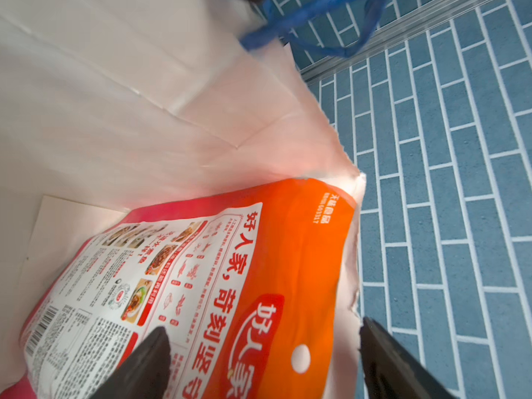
- sideways and up-down gripper shift to the orange condiment packet at (247,269): Left by 0.6 centimetres; up by 0.9 centimetres.
- depth reading for the orange condiment packet at (247,269): 11.2 centimetres.
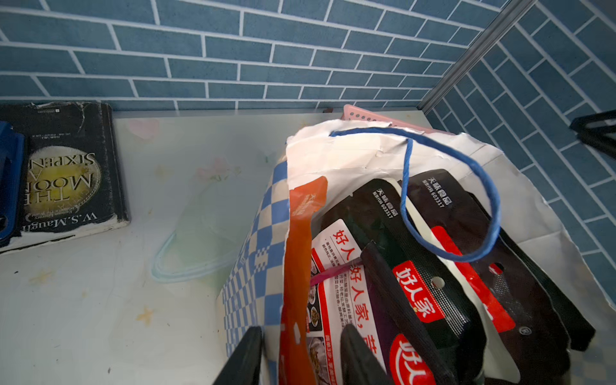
- depth reading for the dark book at (66,167): 31.6 centimetres.
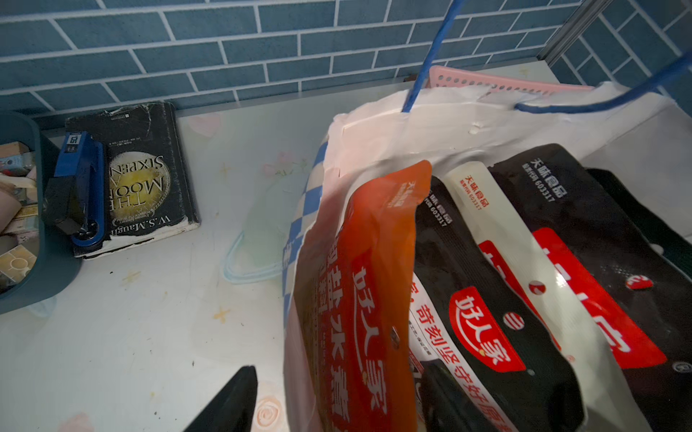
- depth reading for the blue stapler at (79,186): 30.0 centimetres.
